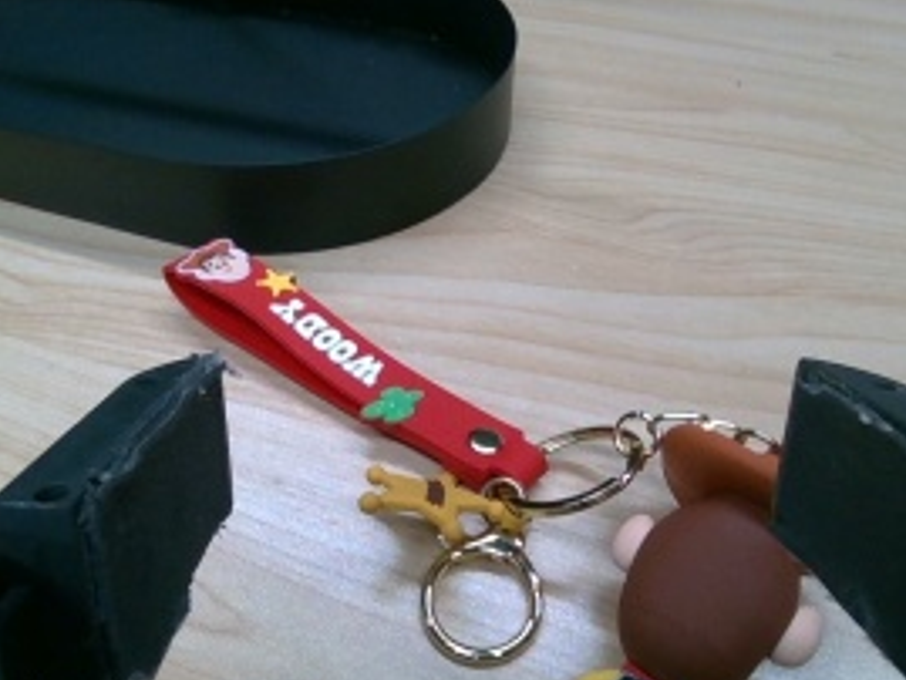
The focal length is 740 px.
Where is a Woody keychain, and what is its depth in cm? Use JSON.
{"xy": [240, 297], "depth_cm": 18.0}
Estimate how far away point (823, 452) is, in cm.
8.4
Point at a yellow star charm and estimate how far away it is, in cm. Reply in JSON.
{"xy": [281, 281], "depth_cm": 18.5}
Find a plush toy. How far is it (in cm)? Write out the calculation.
Location: (715, 617)
Opposite edges: (620, 597), (805, 658)
Apparent span = √((805 − 620)² + (658 − 597)²) = 195 px
Real span ≈ 3.1 cm
Depth = focal length × real span / apparent span = 740 × 3.1 / 195 = 11.8 cm
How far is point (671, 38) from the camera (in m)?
0.31
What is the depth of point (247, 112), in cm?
26.3
